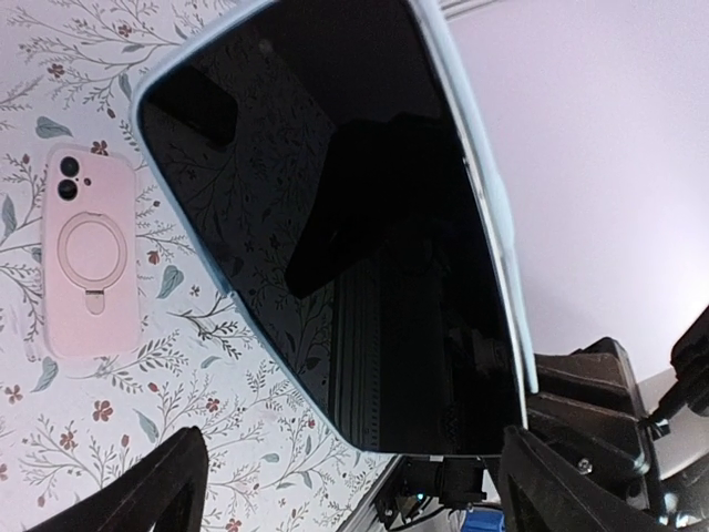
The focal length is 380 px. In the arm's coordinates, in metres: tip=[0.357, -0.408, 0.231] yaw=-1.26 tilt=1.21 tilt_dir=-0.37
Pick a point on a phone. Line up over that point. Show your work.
Phone: at (92, 313)
Where the gripper would land: (76, 397)
Error right in the image ~ 0.001 m
Error up in the image ~ 0.061 m
Image right, in the arm's axes = (cos(yaw), sin(yaw)) = (cos(-1.26), sin(-1.26)) = (0.306, -0.952)
Image up, in the arm's axes = (-sin(yaw), cos(yaw)) = (0.952, 0.306)
Move = error right * image right + error up * image up = 0.001 * (0.306, -0.952) + 0.061 * (0.952, 0.306) = (0.058, 0.018) m
New position = tip + move = (0.357, -0.408) + (0.058, 0.018) = (0.415, -0.390) m
Length of the move = sqrt(0.058**2 + 0.018**2) = 0.061 m
Lined up before the move (within 0.02 m)? 0.061 >= 0.02, so no
